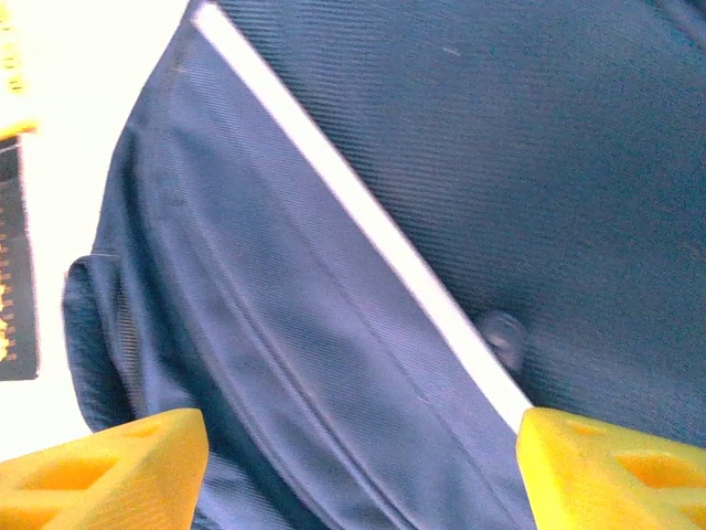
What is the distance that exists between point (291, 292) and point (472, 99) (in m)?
0.090

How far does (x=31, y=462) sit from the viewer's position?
0.068m

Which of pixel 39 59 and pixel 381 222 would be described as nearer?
pixel 381 222

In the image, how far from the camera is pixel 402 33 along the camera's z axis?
0.142 m

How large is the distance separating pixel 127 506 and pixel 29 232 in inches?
10.80

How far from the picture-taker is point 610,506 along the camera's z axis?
0.061 metres

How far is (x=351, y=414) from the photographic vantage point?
0.503 ft

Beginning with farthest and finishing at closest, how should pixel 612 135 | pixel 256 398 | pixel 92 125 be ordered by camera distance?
1. pixel 92 125
2. pixel 256 398
3. pixel 612 135

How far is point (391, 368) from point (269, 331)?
0.049 meters

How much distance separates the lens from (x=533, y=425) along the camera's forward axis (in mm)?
86

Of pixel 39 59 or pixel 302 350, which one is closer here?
pixel 302 350

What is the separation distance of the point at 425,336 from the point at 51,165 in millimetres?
262

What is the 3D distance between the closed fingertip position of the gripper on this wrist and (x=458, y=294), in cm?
6.1

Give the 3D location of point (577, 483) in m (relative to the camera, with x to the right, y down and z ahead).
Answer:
(0.036, 0.035, 0.070)

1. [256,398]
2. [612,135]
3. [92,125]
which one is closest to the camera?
[612,135]

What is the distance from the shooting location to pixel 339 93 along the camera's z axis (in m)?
0.150

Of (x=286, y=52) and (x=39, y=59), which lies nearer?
(x=286, y=52)

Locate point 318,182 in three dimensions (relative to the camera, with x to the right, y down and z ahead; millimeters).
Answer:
(-13, -31, 153)

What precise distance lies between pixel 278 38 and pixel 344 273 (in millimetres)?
89

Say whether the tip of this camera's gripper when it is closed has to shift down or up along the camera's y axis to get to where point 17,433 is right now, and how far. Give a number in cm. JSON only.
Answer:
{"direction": "down", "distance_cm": 7.3}

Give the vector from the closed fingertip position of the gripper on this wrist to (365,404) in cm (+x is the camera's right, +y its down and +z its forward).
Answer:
(0.2, 1.3, 5.8)

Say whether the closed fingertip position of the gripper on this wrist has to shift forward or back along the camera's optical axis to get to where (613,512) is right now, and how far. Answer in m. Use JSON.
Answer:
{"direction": "back", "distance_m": 0.032}

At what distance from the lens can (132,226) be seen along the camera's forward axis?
19.6 centimetres

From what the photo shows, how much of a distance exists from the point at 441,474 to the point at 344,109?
0.129 meters

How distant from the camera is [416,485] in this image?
0.483ft

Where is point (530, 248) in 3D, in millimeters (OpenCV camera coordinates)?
(53, -6, 131)

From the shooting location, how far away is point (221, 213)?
169 mm
